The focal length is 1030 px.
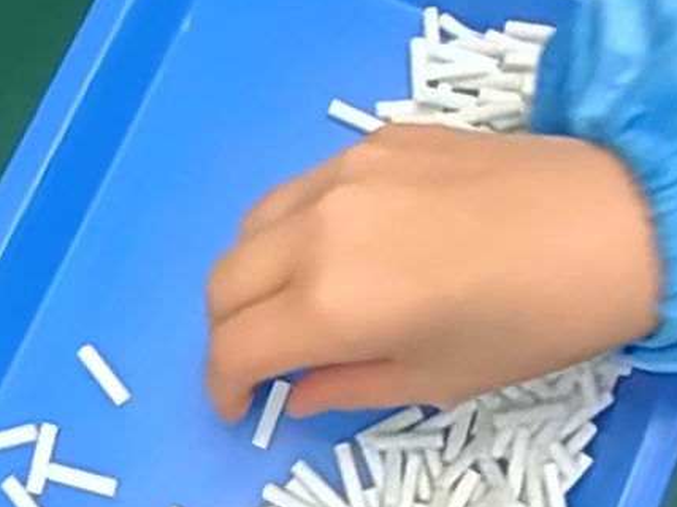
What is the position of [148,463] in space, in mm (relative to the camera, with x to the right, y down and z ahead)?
(-61, 68, 324)

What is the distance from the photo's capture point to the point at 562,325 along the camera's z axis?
25.1cm

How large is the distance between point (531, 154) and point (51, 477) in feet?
0.59

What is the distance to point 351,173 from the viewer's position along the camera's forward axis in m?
0.26

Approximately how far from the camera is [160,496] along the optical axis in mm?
321

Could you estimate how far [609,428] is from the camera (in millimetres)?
326

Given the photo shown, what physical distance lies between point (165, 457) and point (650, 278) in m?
0.16

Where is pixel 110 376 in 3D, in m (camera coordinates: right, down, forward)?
(-0.075, 0.040, 0.330)

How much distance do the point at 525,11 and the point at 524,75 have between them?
0.077 feet

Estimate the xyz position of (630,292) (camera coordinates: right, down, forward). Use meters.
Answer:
(0.069, 0.010, 0.247)

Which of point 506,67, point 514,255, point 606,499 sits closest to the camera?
point 514,255

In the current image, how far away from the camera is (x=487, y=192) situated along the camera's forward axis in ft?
0.82

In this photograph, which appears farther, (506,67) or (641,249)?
(506,67)

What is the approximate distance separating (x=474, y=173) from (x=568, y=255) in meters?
0.03

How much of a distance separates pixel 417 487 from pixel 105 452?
10.1 cm

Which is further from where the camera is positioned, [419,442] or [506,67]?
[506,67]

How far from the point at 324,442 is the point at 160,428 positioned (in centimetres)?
5.3

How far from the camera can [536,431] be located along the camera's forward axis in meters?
0.32

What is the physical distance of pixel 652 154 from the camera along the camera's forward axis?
0.24 m

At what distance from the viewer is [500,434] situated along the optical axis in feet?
1.06

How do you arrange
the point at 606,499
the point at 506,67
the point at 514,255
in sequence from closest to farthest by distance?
the point at 514,255, the point at 606,499, the point at 506,67

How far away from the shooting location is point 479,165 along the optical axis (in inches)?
10.22
